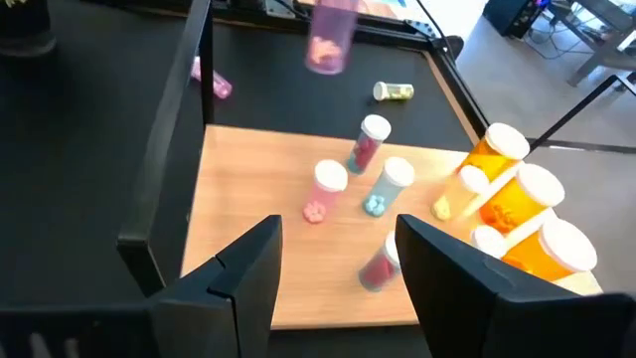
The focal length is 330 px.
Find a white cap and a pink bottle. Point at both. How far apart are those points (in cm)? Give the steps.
White cap: at (507, 140), depth: about 32.5 cm
Pink bottle: at (330, 172), depth: about 25.2 cm
Difference across the image: about 18.5 cm
Depth difference = 32.5 - 25.2 = 7.3 cm
Total distance = sqrt(difference across the image^2 + depth difference^2) = sqrt(18.5^2 + 7.3^2) = 19.9 cm
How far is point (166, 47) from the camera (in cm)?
46.4
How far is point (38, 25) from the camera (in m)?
0.38
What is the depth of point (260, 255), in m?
0.07
